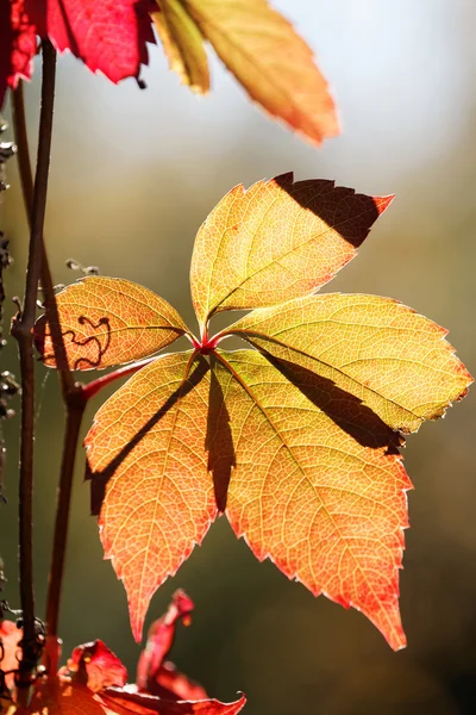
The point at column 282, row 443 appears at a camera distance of 22.2 cm.
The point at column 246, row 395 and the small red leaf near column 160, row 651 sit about 8.5 cm from each other.
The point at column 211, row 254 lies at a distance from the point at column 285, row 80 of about 5.4 cm.
